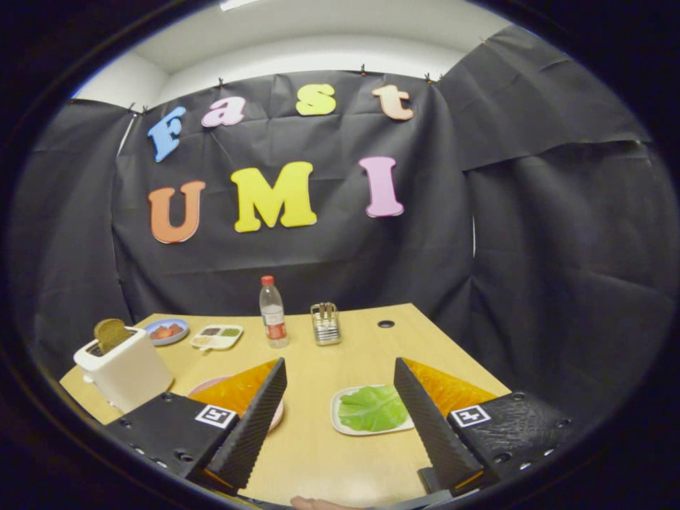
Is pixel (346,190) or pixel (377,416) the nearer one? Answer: Pixel (377,416).
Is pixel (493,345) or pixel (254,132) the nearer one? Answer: Pixel (493,345).
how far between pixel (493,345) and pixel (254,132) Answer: About 151.0 cm.
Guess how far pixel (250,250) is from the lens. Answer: About 91.0 cm.
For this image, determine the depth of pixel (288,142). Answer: About 88.0 cm.
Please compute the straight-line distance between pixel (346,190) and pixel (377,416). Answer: About 89.4 cm.
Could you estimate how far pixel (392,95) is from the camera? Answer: About 85.2 cm.
